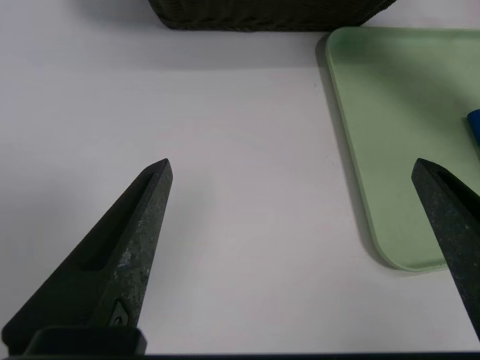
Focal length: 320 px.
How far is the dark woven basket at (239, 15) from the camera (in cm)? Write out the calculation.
Actual span ≈ 22.4 cm
Edge pixels: (157, 15), (373, 15)
Span in pixels = 373 − 157 = 216 px
Depth = focal length × actual span / span in pixels = 320 × 22.4 / 216 = 33.2 cm
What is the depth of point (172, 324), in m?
0.243
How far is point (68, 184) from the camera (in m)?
0.267
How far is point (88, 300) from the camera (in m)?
0.066
